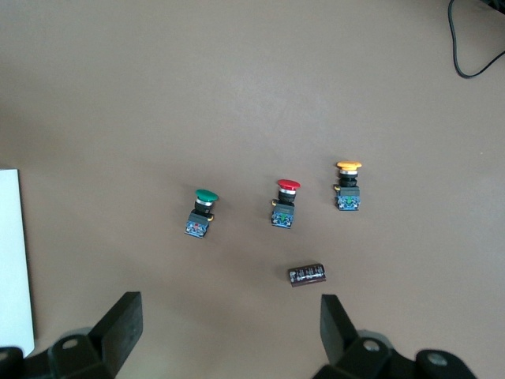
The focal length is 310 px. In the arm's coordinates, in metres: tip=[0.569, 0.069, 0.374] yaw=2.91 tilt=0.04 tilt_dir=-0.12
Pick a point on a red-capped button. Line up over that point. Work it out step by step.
Red-capped button: pixel (288, 185)
Spot straight below the gripper: (255, 198)
Gap right in the image ≈ 0.056 m
Gap up in the image ≈ 0.027 m
Image right, in the arm's axes = (cos(yaw), sin(yaw)) = (cos(2.91), sin(2.91)) = (-0.973, 0.230)
Image up, in the arm's axes = (-sin(yaw), cos(yaw)) = (-0.230, -0.973)
Move = gap right × image right + gap up × image up = 0.056 × (-0.973, 0.230) + 0.027 × (-0.230, -0.973) = (-0.061, -0.013) m
Target = tip + move = (0.569, 0.069) + (-0.061, -0.013) = (0.508, 0.056) m
Distance to move = √((-0.061)² + (-0.013)²) = 0.062 m
Lined up before the move (within 0.02 m)? 0.062 ≥ 0.02, so no
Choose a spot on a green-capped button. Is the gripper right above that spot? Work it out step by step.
Green-capped button: pixel (207, 197)
Spot straight below the gripper: (255, 198)
Gap right in the image ≈ -0.079 m
Gap up in the image ≈ 0.007 m
Image right, in the arm's axes = (cos(yaw), sin(yaw)) = (cos(2.91), sin(2.91)) = (-0.973, 0.230)
Image up, in the arm's axes = (-sin(yaw), cos(yaw)) = (-0.230, -0.973)
Move = gap right × image right + gap up × image up = -0.079 × (-0.973, 0.230) + 0.007 × (-0.230, -0.973) = (0.075, -0.025) m
Target = tip + move = (0.569, 0.069) + (0.075, -0.025) = (0.644, 0.044) m
Distance to move = √(0.075² + (-0.025)²) = 0.079 m
Lined up (within 0.02 m)? 0.079 ≥ 0.02, so no
